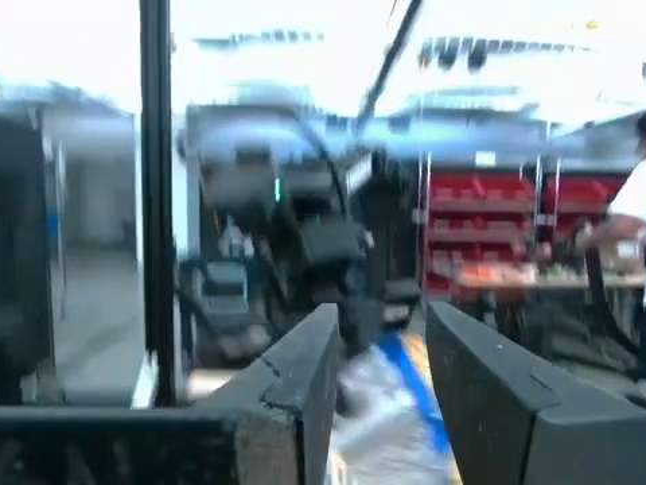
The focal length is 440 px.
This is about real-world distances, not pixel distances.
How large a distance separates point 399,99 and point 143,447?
14.171ft

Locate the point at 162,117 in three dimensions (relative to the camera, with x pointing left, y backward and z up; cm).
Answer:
(23.6, -65.2, 18.3)

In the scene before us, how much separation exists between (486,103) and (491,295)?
2027 millimetres

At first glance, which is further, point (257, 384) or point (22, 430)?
point (257, 384)

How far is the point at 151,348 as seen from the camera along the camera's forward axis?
69.1cm

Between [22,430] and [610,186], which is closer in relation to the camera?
[22,430]

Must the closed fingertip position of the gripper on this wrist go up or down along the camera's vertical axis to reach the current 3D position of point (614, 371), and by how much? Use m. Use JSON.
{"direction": "down", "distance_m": 0.815}

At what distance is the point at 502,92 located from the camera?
3.989m

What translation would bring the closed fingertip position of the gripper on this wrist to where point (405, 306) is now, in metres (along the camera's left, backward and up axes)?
(-0.058, -0.269, -0.036)

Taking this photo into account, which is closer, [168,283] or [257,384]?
[257,384]

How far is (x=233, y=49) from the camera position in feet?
12.345

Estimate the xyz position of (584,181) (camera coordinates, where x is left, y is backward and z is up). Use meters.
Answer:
(-2.508, -4.072, 0.586)

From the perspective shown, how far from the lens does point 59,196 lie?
405.4 centimetres

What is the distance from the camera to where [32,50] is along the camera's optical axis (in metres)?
3.580

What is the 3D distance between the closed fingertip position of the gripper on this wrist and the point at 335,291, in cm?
24.6

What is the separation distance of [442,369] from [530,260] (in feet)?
11.997

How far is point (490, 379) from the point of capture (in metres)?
0.069

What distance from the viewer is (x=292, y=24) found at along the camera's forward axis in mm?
3704

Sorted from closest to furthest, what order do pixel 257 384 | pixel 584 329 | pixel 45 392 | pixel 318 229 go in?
1. pixel 257 384
2. pixel 318 229
3. pixel 45 392
4. pixel 584 329

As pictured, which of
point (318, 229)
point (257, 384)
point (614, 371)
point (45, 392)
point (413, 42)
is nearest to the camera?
point (257, 384)

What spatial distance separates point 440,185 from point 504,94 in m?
1.014

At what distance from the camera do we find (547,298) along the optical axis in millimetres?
3052

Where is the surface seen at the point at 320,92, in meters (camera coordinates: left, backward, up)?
(0.014, -3.997, 1.366)

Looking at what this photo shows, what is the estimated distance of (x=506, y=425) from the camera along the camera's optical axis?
0.064 meters

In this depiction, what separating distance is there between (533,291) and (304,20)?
9.306 feet

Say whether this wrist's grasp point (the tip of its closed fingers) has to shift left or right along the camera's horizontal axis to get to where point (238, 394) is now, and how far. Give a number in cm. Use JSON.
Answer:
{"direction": "left", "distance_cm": 2.7}

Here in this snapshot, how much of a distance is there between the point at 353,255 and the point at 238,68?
3881 mm
